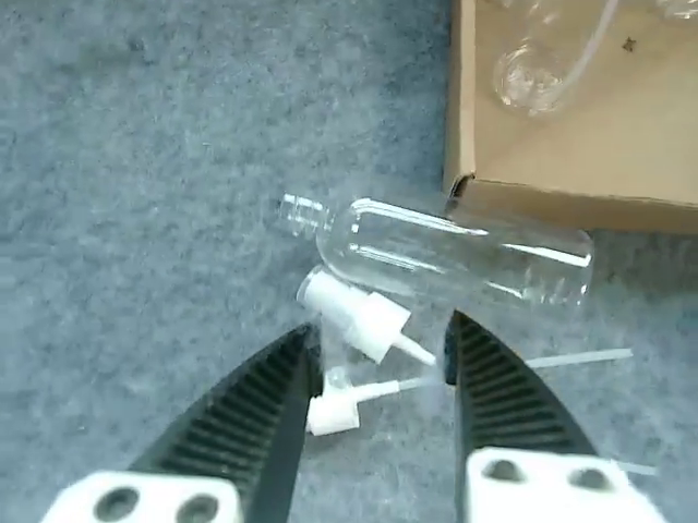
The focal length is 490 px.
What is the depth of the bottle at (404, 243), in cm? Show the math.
True size ≈ 13.1 cm
Edge pixels: (276, 216), (588, 282)
Apparent size = √((588 - 276)² + (282 - 216)²) = 319 px
Distance from the camera = focal length × true size / apparent size = 490 × 13.1 / 319 = 20.1 cm
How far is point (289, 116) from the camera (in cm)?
22.4
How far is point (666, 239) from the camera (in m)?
0.205
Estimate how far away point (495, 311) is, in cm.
19.9
